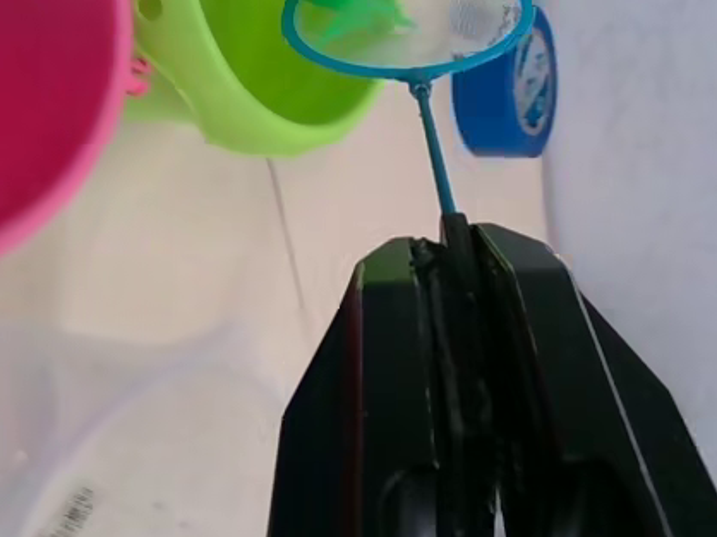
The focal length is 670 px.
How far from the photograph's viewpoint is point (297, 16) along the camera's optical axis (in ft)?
0.602

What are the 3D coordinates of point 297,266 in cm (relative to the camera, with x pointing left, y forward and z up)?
(3.2, 35.7, 0.1)

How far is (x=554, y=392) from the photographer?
6.0 cm

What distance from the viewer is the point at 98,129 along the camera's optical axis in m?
0.148

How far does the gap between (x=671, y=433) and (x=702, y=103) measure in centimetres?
65.4

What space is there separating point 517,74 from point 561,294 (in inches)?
16.31

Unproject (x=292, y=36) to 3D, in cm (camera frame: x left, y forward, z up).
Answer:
(1.8, 18.3, 6.4)

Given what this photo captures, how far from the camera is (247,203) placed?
318 mm

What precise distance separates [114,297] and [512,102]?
30.4 centimetres

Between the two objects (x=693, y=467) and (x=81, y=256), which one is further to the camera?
(x=81, y=256)

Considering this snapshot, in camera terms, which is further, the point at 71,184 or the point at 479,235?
the point at 71,184

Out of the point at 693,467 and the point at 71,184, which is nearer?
the point at 693,467

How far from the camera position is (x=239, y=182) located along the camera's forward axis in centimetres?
31.1

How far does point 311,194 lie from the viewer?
359mm

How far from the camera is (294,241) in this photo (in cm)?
35.1

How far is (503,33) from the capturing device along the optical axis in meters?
0.176

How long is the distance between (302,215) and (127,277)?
0.116m

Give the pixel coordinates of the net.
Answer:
[409, 6]
